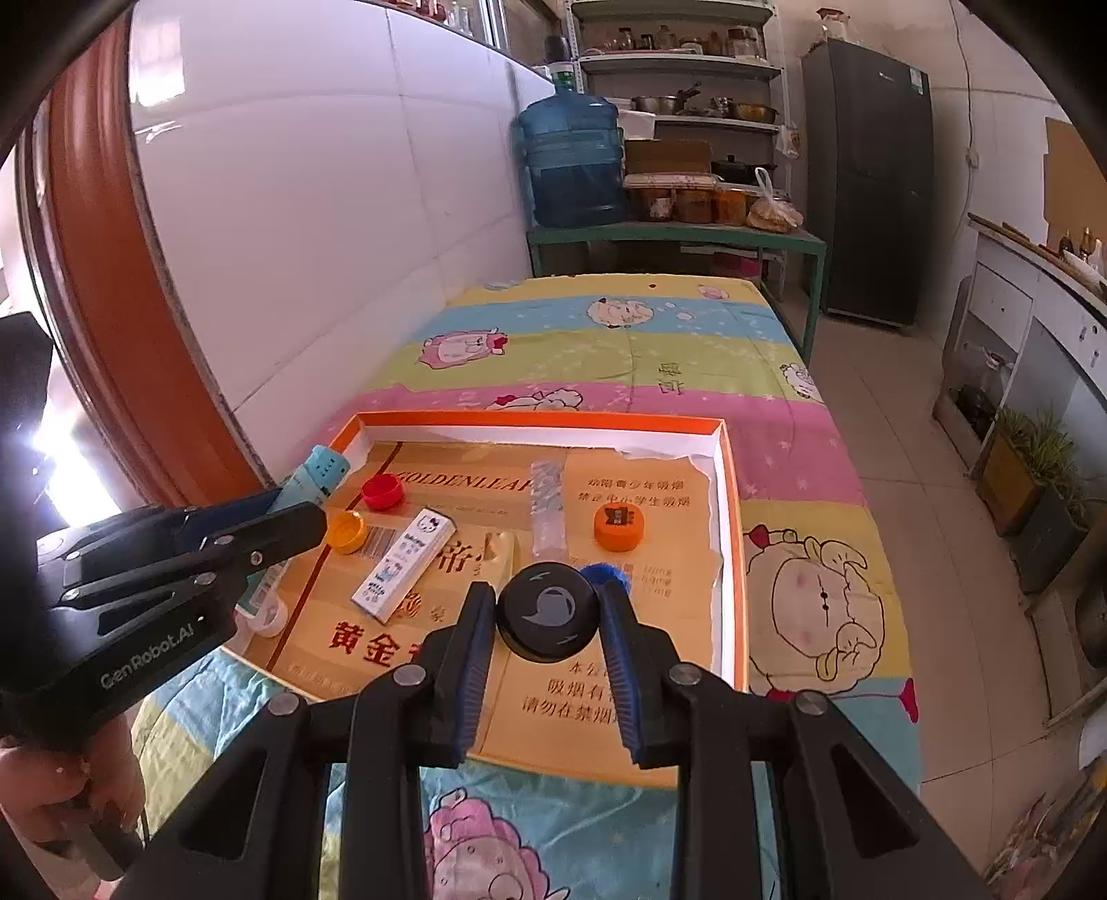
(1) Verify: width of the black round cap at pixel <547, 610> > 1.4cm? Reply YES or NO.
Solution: YES
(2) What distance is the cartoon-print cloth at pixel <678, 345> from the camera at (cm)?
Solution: 43.0cm
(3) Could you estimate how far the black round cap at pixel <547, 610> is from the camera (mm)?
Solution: 110mm
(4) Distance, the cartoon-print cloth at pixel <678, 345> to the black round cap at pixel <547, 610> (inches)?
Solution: 15.5in
